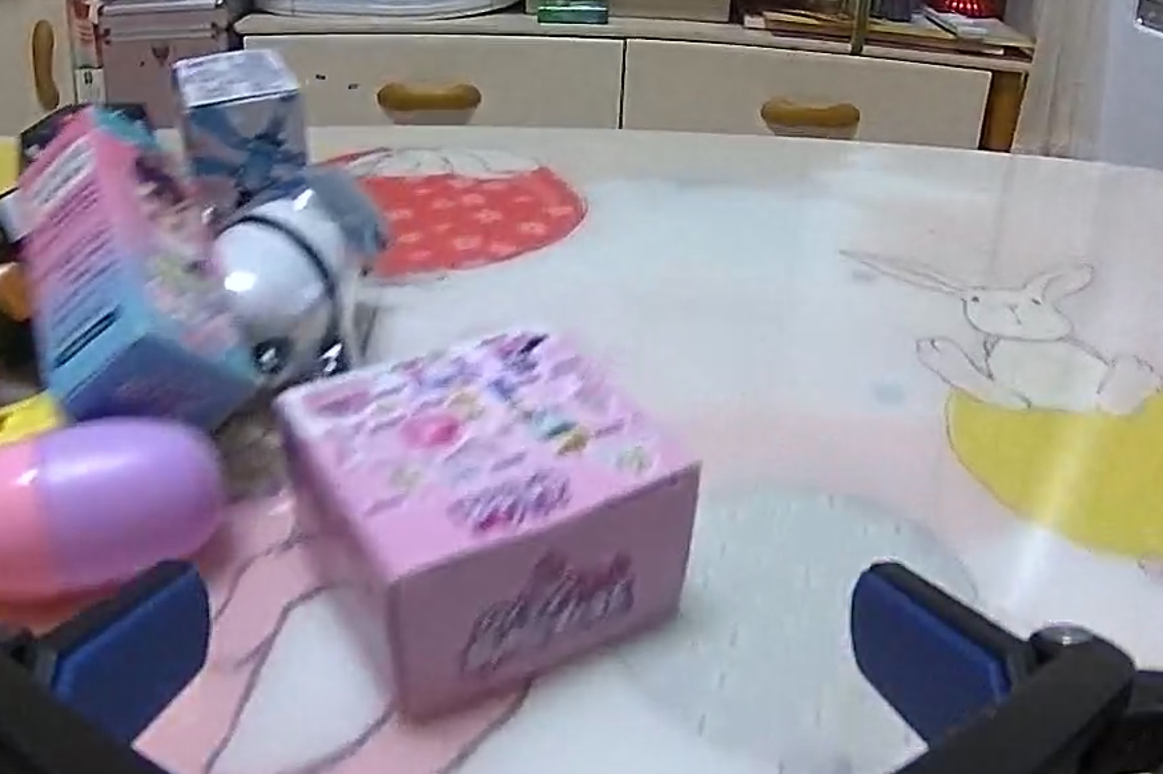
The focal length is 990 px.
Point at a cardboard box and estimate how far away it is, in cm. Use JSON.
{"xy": [507, 520], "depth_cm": 18.1}
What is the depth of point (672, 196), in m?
0.408
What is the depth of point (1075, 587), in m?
0.212
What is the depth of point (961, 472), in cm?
25.2
